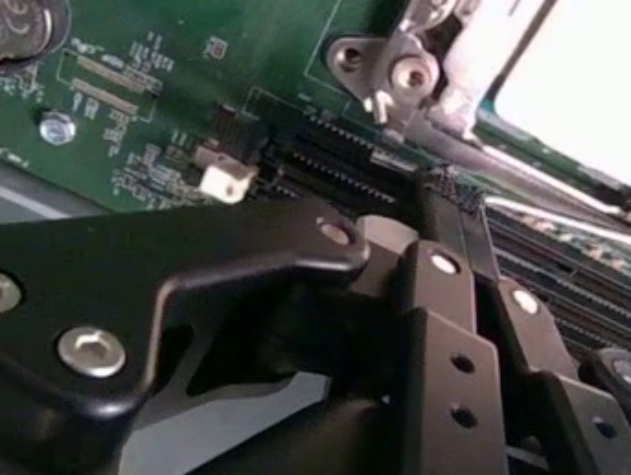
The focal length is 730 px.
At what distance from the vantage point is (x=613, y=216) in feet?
0.50

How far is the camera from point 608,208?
15.1 cm

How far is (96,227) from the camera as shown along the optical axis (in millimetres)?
93

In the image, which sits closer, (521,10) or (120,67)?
(521,10)

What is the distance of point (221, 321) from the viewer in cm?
10.0

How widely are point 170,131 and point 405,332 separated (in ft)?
0.30

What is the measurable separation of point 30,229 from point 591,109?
0.10 m

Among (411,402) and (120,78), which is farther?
(120,78)

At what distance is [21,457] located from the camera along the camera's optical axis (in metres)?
0.07

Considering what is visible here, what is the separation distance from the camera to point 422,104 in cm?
14.7

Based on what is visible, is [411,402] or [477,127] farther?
[477,127]

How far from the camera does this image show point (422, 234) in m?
0.13

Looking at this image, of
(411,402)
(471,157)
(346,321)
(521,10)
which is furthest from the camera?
(471,157)

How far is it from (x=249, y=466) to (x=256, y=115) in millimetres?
99

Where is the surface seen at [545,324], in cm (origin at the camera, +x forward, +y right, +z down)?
(11.9, 3.9, 1.5)

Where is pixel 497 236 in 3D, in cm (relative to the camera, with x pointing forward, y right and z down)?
(16.3, 4.1, 0.0)

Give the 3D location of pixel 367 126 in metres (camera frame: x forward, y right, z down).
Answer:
(0.157, 0.011, -0.024)

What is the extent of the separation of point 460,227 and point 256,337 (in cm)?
4.8

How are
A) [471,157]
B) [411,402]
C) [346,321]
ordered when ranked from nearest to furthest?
[411,402] < [346,321] < [471,157]

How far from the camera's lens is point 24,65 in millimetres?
158

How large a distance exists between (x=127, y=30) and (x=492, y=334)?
9.7 centimetres

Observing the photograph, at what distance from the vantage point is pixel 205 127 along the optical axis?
0.17m
